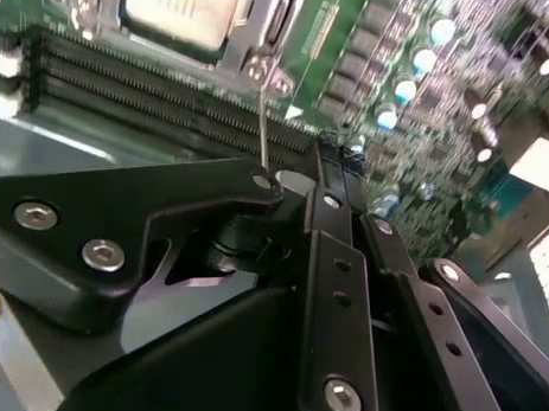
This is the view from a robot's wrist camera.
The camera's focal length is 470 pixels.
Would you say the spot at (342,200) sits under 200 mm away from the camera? Yes.
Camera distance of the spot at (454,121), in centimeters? The depth is 19.5 cm.
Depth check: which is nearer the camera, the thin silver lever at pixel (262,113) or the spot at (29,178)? Closer: the spot at (29,178)
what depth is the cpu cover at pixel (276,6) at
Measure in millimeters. 170 mm.
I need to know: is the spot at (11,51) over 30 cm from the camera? No.
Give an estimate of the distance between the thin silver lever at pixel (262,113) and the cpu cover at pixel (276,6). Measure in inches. Around 1.9 in, point to point.
